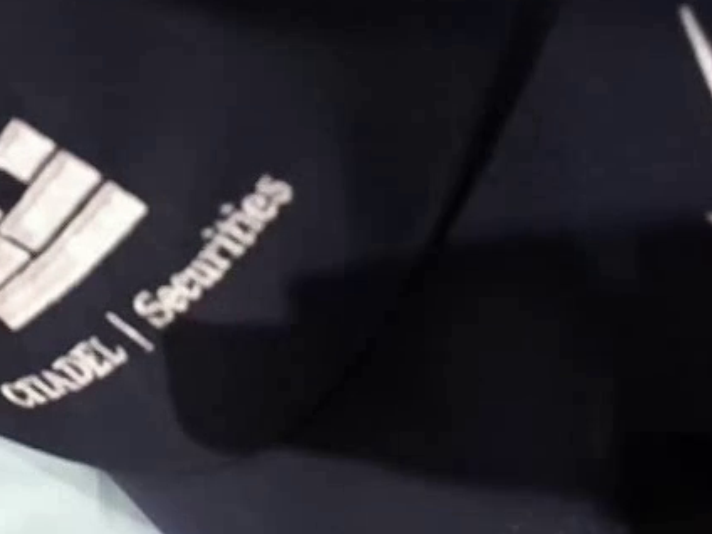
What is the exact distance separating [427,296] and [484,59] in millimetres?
34

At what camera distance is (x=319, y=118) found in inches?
7.05

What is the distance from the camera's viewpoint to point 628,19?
0.17 meters

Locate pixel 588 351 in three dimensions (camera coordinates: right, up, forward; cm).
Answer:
(3.1, -1.2, 17.9)

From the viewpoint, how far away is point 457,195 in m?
0.18

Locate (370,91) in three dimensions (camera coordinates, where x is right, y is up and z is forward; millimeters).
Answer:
(1, 24, 178)

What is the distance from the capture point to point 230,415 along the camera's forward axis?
0.20 m

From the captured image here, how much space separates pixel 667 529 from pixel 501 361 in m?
0.03

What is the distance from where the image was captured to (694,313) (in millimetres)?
175

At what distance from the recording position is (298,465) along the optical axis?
19.9 centimetres

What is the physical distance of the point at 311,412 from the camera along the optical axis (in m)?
0.20

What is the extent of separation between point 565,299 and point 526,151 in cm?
2.1

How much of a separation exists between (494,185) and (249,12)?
0.04m

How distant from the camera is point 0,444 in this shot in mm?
279

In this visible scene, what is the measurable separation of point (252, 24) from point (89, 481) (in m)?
0.13

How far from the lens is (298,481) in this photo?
19.9 centimetres

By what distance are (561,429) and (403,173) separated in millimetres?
42

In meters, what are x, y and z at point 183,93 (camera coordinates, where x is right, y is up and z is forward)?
(-0.025, 0.025, 0.181)
